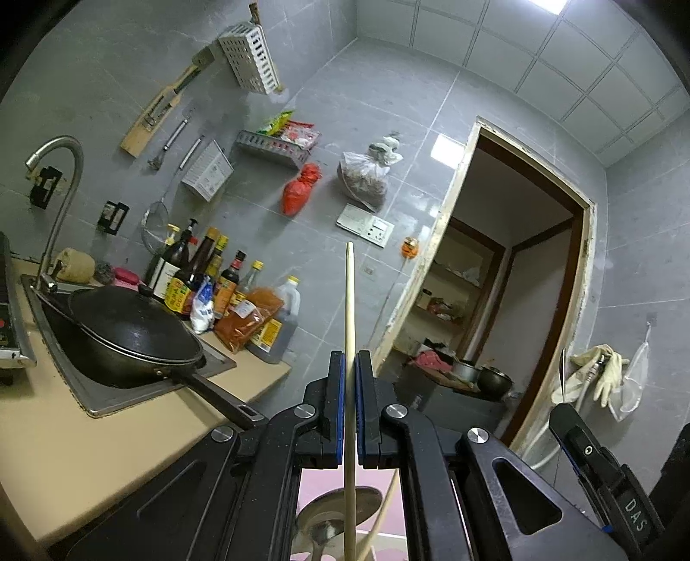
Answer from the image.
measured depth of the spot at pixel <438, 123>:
87.5 centimetres.
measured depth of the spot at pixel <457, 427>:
110.7 centimetres.
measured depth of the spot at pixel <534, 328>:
125.2 centimetres.
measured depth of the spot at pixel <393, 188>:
84.5 centimetres.
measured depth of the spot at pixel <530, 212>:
148.3 centimetres.
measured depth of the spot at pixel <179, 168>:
59.9 centimetres.
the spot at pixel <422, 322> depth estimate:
212.5 centimetres.
